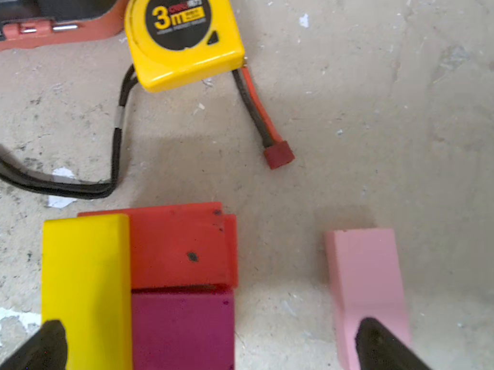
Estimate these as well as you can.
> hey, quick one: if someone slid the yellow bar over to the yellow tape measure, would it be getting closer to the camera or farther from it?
farther
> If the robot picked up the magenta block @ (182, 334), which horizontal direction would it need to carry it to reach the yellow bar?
left
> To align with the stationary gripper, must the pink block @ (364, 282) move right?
no
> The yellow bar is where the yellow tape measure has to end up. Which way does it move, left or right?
left
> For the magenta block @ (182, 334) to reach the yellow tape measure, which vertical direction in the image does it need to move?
up
